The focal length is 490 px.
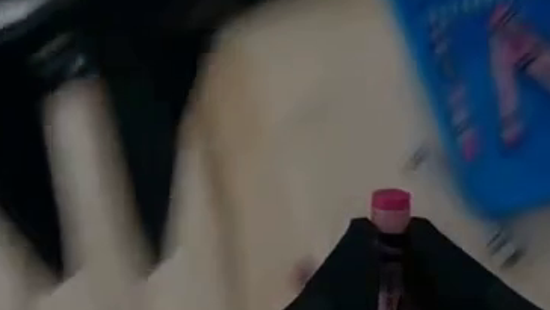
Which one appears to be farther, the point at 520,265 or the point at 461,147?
the point at 461,147

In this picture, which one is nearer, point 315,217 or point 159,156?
point 159,156

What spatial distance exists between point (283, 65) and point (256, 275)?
137 mm

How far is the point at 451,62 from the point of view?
0.274 m

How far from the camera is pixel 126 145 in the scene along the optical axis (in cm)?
13.1

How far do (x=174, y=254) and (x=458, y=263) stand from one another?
9.20 inches

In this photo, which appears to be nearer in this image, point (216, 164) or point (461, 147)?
point (461, 147)

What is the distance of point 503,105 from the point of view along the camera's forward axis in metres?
0.247

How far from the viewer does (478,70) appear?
265 millimetres

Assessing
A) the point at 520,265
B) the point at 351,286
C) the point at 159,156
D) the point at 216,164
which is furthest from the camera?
the point at 216,164

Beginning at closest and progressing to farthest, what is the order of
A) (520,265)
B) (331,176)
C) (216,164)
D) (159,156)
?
(159,156)
(520,265)
(331,176)
(216,164)

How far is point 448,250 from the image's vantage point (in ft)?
0.278

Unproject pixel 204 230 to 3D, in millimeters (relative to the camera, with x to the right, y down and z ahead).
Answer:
(-39, 44, 291)

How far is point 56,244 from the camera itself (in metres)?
0.151

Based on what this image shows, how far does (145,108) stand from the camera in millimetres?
129

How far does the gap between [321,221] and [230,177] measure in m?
0.066

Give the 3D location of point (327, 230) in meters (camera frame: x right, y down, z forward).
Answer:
(0.028, 0.041, 0.261)

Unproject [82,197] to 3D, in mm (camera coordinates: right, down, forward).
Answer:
(-123, 28, 338)

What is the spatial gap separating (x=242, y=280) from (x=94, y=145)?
156 millimetres

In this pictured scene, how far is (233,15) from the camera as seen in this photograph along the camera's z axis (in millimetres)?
363

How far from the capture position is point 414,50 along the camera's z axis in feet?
0.751

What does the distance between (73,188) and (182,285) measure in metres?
0.115

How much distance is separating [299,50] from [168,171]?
0.666 feet
